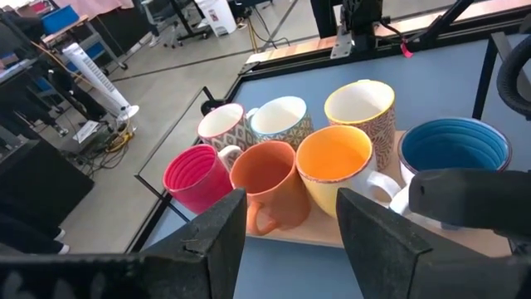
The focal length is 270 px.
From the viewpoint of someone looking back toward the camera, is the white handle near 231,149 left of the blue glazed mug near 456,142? No.
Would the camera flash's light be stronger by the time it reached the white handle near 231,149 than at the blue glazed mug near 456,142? No.
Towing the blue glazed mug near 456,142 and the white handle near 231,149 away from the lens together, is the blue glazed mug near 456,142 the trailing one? Yes.
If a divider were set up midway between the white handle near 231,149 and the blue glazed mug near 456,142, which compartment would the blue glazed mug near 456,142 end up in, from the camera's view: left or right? Right.
